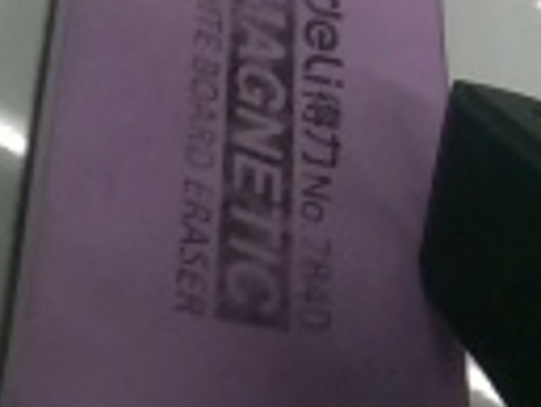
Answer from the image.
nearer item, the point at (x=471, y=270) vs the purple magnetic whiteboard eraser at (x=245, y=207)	The point at (x=471, y=270)
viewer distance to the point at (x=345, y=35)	130 mm
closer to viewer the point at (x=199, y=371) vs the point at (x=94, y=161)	The point at (x=199, y=371)
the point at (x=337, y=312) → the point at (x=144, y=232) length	25 mm
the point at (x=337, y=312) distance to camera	98 mm
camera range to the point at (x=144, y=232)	109 mm
